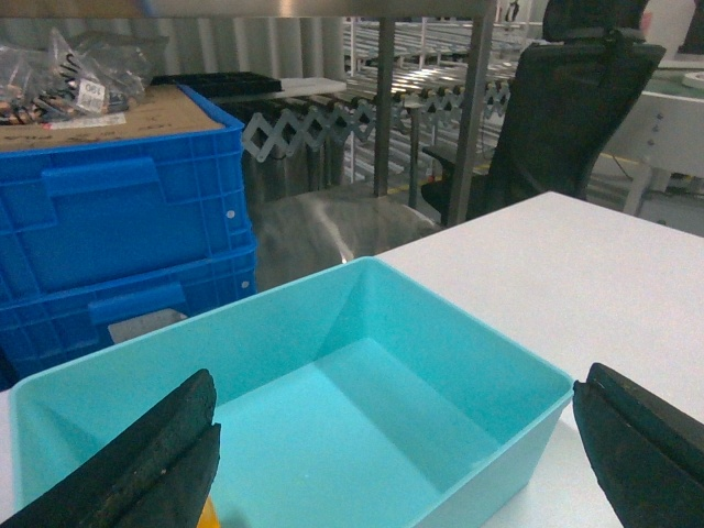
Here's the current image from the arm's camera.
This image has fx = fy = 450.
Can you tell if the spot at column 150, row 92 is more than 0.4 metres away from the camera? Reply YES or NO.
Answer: YES
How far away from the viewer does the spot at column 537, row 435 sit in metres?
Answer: 0.284 metres
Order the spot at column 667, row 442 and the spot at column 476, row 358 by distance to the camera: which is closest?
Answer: The spot at column 667, row 442
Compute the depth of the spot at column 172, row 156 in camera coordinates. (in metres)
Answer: 0.495 metres
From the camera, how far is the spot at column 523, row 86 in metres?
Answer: 1.141 metres
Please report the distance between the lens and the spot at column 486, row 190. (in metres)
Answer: 1.411 metres
